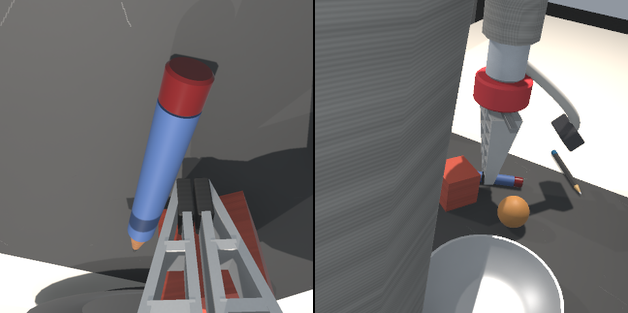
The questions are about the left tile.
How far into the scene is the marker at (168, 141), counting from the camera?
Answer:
8.8 centimeters.
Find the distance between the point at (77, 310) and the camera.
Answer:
27.7 centimeters.
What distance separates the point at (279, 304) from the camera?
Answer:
28.5 centimeters.
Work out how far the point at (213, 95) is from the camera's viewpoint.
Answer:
9.3 centimeters.
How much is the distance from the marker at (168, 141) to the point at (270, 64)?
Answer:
4.1 centimeters.
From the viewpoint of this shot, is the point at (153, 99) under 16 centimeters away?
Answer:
Yes.
